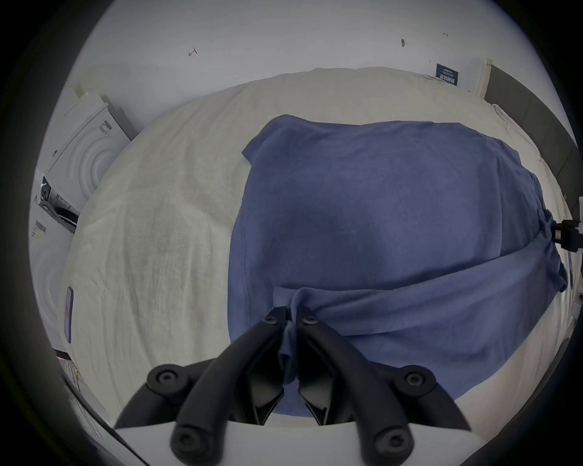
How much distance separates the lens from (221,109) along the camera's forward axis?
1.180ft

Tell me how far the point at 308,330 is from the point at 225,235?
0.123 m

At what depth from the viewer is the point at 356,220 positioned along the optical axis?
0.146 meters

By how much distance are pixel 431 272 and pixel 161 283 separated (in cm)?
26.6

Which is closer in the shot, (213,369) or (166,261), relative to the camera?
(213,369)

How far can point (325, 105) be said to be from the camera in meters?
0.264

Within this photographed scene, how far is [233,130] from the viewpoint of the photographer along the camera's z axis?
0.265 m

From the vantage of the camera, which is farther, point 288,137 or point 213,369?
point 288,137

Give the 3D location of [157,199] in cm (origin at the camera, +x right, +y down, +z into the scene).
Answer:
(-21.4, -5.4, 21.5)

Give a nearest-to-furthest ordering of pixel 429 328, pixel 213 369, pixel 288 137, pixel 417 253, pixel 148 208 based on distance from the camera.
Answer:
pixel 213 369 < pixel 429 328 < pixel 417 253 < pixel 288 137 < pixel 148 208

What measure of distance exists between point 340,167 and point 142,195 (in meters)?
0.335

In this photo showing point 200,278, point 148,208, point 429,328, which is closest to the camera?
point 429,328

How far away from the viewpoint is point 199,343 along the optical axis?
4.67 inches

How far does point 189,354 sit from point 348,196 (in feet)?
0.703

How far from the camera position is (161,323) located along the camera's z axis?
0.130 metres

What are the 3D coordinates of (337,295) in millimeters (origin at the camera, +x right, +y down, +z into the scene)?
(32, 45, 116)

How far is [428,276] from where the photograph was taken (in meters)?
0.113

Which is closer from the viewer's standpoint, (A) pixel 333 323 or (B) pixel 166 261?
(A) pixel 333 323

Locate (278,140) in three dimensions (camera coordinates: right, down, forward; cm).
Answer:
(-1.5, -10.5, 17.5)

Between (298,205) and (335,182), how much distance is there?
0.048m

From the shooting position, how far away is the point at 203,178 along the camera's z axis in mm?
210

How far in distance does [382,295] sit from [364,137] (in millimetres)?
202

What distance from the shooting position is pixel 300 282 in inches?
5.04
